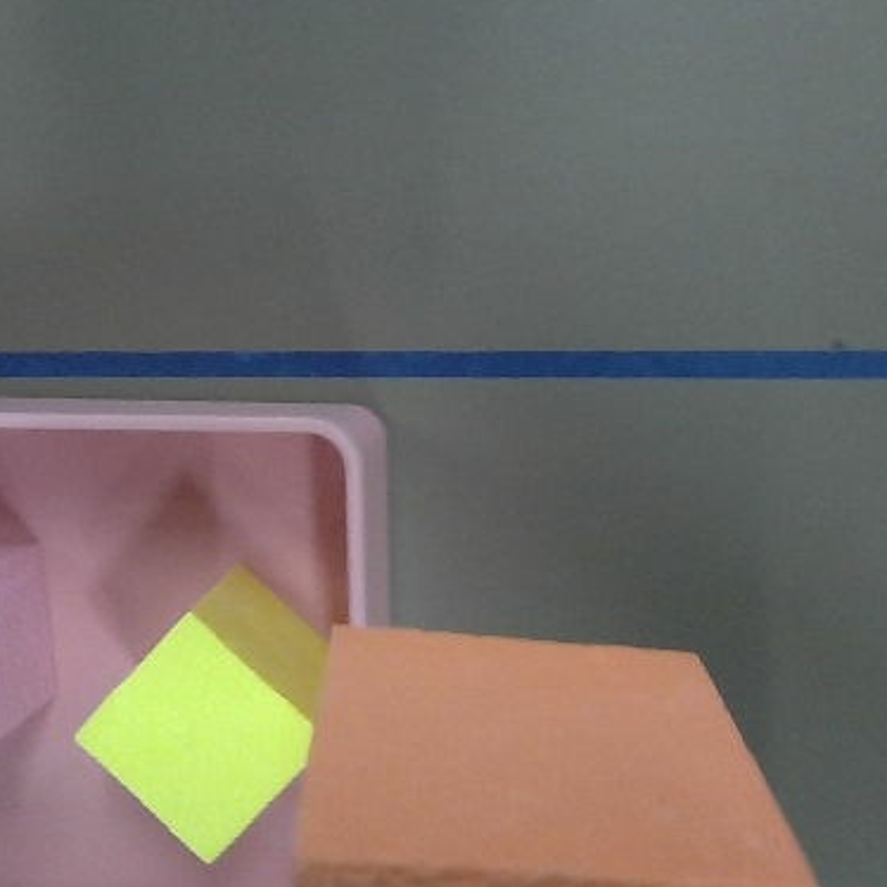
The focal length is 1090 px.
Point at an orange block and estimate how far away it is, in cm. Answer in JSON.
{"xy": [511, 790], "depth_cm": 13.6}
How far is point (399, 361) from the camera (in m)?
0.419
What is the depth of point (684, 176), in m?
0.397
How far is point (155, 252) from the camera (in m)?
0.429
